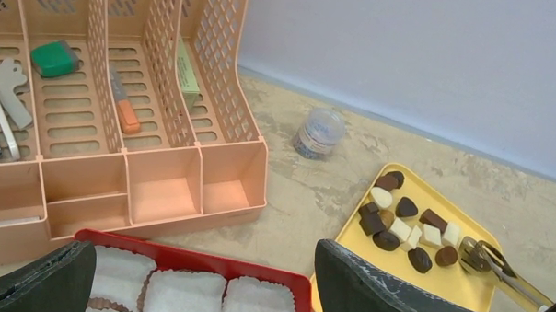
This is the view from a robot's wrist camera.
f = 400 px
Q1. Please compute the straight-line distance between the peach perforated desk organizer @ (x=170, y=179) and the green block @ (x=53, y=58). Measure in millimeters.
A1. Just about 230 millimeters.

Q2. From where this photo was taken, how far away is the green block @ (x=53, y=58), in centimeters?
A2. About 51.7 centimeters from the camera.

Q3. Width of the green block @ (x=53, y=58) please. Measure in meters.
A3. Around 0.054 meters across.

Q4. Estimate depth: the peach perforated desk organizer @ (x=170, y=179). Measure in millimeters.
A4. That's 472 millimeters.

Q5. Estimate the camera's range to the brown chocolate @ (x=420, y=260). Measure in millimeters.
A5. It's 537 millimeters away.

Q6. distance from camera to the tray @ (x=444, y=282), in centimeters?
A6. Looks like 54.2 centimeters.

